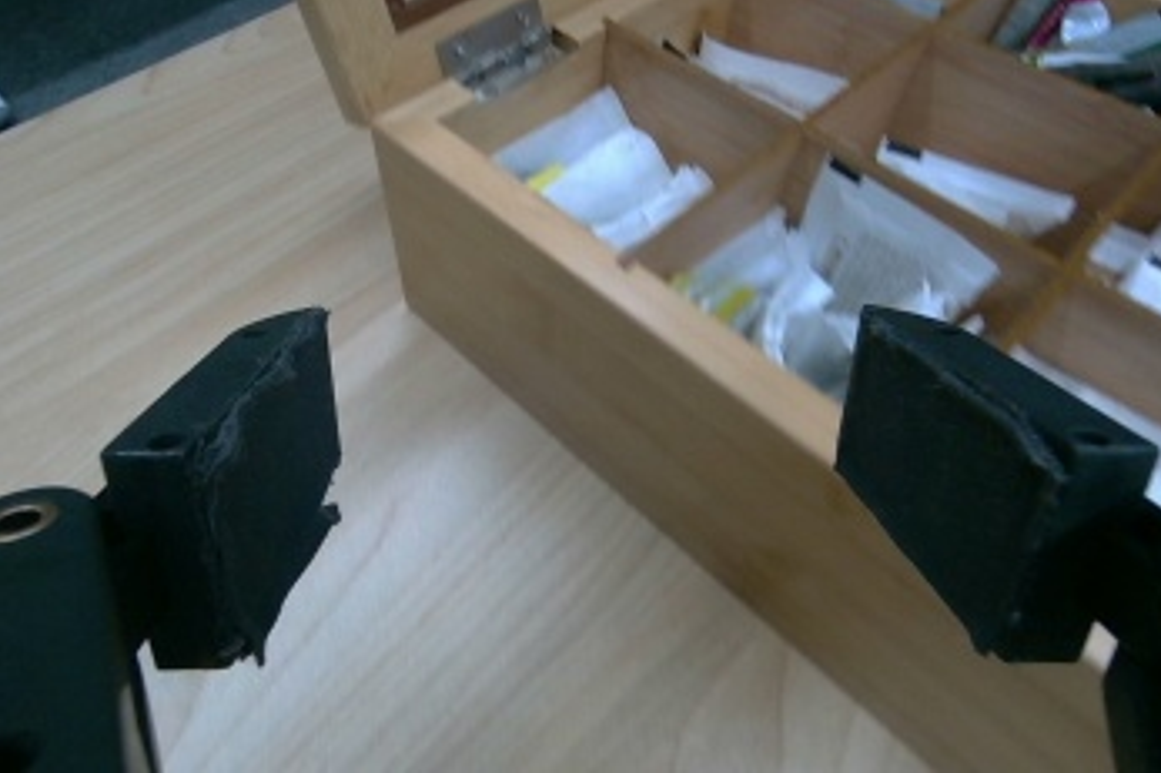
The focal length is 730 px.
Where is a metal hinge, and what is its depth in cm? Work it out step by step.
Location: (500, 48)
Edges: (483, 20), (517, 85)
Size in pixels = √((517 - 483)² + (85 - 20)²) = 73 px
Real size ≈ 2.0 cm
Distance = focal length × real size / size in pixels = 730 × 2.0 / 73 = 20.0 cm
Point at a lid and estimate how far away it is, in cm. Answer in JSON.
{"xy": [376, 31], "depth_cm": 18.1}
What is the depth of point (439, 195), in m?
0.18
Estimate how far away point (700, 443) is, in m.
0.16
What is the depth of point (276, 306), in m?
0.25
